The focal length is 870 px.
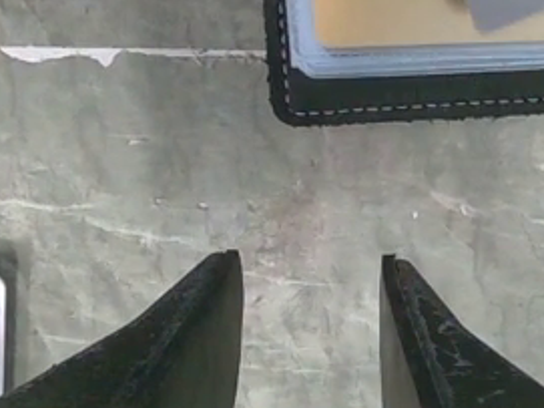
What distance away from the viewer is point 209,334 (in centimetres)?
11.6

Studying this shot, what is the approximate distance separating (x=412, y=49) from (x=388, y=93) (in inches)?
0.47

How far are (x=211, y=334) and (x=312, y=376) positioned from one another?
0.09 meters

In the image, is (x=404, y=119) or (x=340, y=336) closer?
(x=404, y=119)

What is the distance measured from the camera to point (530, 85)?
0.552 feet

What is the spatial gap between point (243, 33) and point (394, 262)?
0.194 feet

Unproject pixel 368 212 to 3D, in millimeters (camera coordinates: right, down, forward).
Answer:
(21, 2, 188)

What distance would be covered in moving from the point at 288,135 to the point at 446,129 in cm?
3.3

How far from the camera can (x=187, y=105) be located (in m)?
0.18

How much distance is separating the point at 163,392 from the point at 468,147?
0.361 feet

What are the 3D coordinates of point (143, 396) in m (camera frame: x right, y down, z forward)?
(-0.012, 0.019, 0.086)

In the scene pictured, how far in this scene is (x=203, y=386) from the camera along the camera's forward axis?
0.367ft

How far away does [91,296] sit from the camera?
19.9cm

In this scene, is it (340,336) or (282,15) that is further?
(340,336)

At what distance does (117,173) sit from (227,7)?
43 millimetres

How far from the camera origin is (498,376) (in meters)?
0.09

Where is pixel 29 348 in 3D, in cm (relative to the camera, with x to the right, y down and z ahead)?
(-5.5, 3.3, 20.5)

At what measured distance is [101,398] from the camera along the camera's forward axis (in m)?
0.09

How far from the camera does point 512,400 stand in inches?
3.29

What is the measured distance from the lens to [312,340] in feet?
0.66
